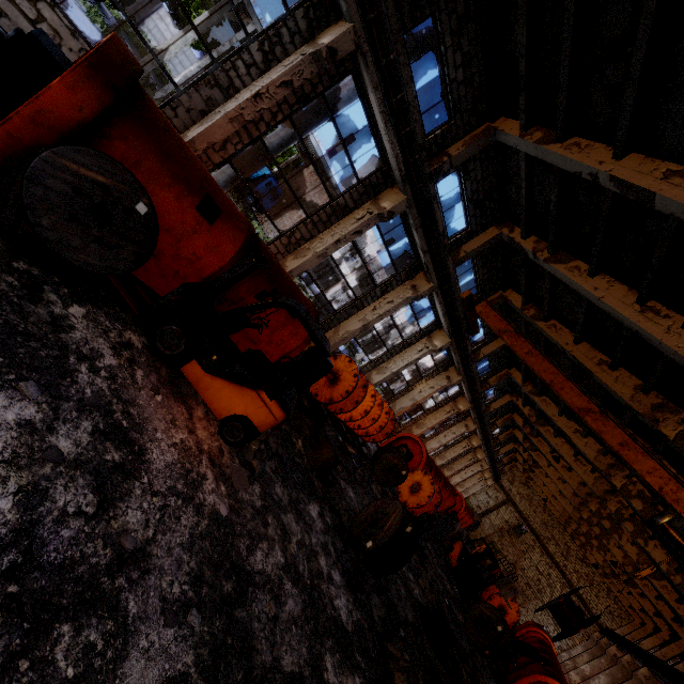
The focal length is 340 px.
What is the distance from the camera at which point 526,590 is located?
38.5 meters

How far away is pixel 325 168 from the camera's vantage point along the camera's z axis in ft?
92.8

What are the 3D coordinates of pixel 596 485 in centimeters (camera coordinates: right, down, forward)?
(1712, 965, 2297)

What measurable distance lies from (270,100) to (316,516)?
9.68 m

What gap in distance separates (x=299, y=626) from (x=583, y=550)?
47.1 metres

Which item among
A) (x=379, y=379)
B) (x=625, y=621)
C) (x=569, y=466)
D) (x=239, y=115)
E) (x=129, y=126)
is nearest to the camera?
(x=129, y=126)

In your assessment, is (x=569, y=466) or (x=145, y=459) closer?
(x=145, y=459)

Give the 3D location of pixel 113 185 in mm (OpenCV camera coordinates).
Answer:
(-3013, -2067, 4516)

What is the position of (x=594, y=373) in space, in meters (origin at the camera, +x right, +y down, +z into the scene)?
(10.55, 1.32, 14.28)

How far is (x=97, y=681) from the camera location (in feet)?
8.48

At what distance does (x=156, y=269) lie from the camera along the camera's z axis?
6234mm

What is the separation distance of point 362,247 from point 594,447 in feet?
87.7

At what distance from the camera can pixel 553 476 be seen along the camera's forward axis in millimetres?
31688

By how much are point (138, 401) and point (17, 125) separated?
3693 mm

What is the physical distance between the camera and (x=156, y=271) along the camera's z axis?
20.5ft

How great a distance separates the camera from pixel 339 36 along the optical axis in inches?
302

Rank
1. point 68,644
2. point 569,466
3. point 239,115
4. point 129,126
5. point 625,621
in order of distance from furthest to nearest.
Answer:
point 625,621 > point 569,466 > point 239,115 > point 129,126 > point 68,644

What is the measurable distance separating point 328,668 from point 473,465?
38.3 meters

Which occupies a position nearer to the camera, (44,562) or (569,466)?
(44,562)

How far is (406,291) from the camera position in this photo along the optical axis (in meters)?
14.8

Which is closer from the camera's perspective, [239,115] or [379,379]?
[239,115]

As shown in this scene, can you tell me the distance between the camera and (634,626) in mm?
33688

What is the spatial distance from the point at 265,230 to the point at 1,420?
113 feet
